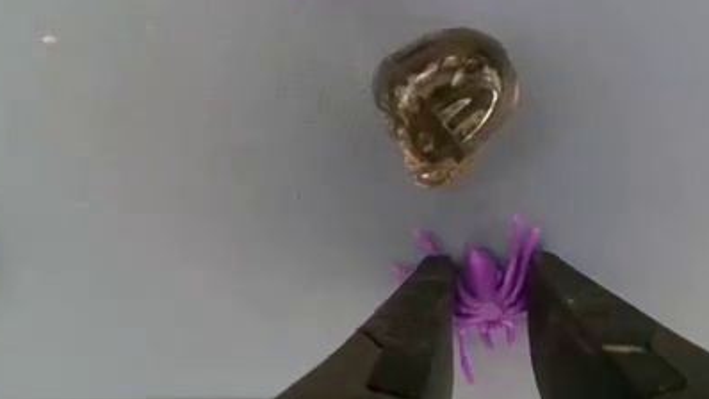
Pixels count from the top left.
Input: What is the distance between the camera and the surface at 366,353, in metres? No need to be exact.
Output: ~0.07 m
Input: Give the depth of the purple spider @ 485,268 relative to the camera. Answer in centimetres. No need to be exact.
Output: ~10 cm
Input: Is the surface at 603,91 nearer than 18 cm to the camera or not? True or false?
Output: true
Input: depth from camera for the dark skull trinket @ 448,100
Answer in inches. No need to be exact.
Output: ~3 in
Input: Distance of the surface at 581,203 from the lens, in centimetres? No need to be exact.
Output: ~9 cm
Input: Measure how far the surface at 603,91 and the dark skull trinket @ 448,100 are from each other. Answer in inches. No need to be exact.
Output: ~1 in
